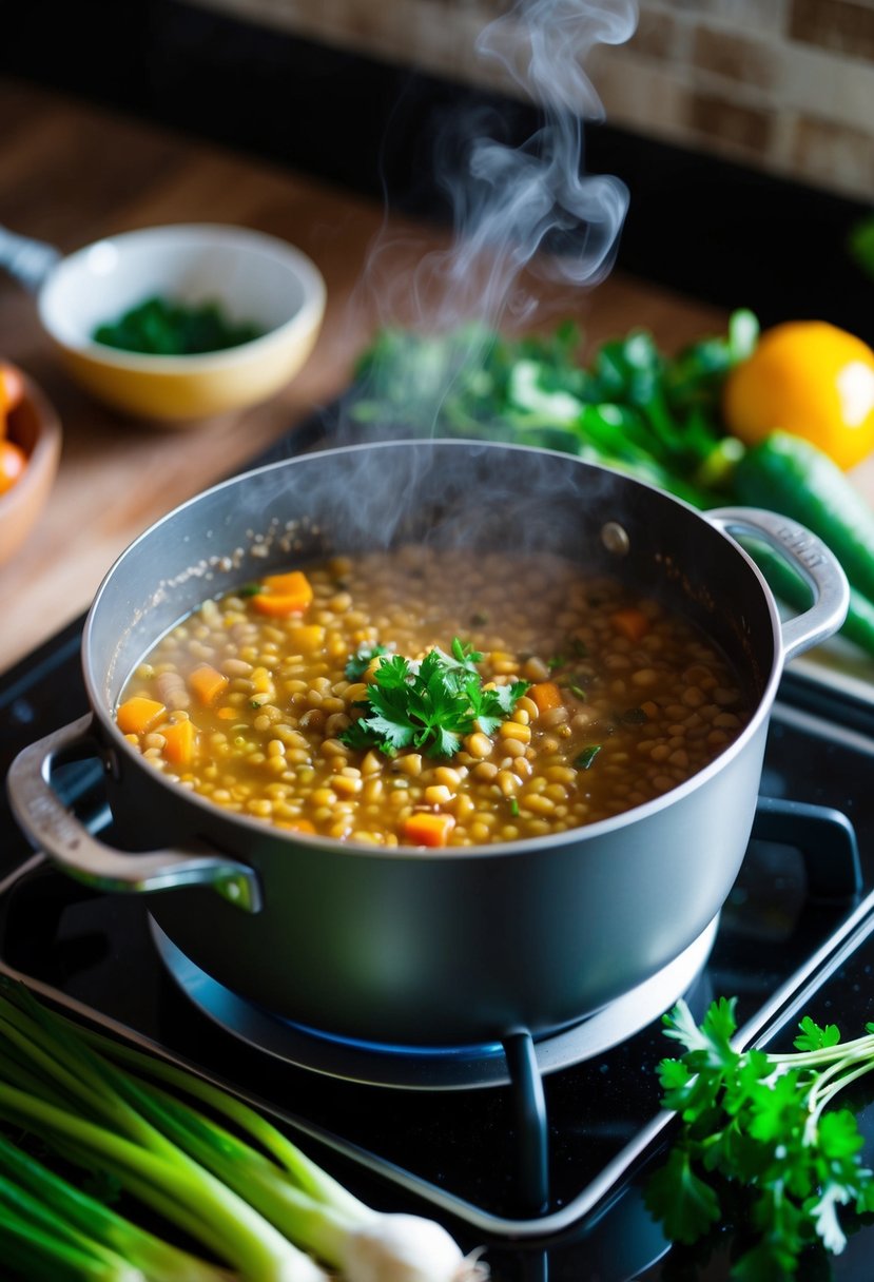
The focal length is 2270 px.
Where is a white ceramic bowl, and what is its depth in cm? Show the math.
Pixel: (186, 279)
Opposite edges: (42, 321), (322, 310)
Size in the image = sqrt((322 - 42)^2 + (321 - 310)^2) = 280 px
Actual size: about 14.2 cm
Depth = focal length * actual size / size in the image = 2270 * 14.2 / 280 = 115.1 cm
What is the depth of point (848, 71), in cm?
109.2
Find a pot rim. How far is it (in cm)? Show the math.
Pixel: (440, 853)
Opposite edges: (86, 678), (773, 688)
Size in the image = sqrt((773 - 86)^2 + (688 - 678)^2) = 687 px
Actual size: about 21.2 cm
Depth = focal length * actual size / size in the image = 2270 * 21.2 / 687 = 70.0 cm
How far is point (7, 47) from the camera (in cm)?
147.0
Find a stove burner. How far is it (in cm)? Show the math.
Pixel: (431, 1060)
Opposite edges: (204, 1013), (693, 983)
Size in the image = sqrt((693 - 204)^2 + (1013 - 983)^2) = 490 px
Actual size: about 17.1 cm
Depth = focal length * actual size / size in the image = 2270 * 17.1 / 490 = 79.2 cm
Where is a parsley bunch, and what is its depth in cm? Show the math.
Pixel: (428, 702)
Opposite edges: (340, 736), (527, 687)
Size in the image = sqrt((527 - 340)^2 + (736 - 687)^2) = 193 px
Actual size: about 6.9 cm
Depth = focal length * actual size / size in the image = 2270 * 6.9 / 193 = 81.2 cm
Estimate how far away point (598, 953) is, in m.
0.73
